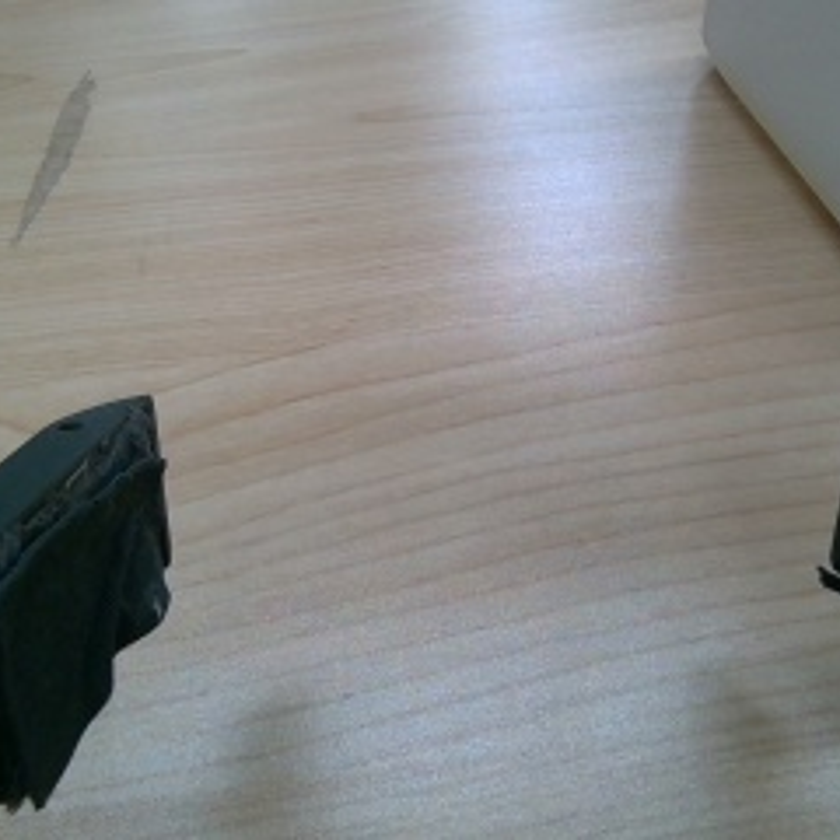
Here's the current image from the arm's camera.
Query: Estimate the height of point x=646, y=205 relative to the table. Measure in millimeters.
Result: 0
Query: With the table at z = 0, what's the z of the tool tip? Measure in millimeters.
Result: 23
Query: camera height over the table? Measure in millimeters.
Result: 116
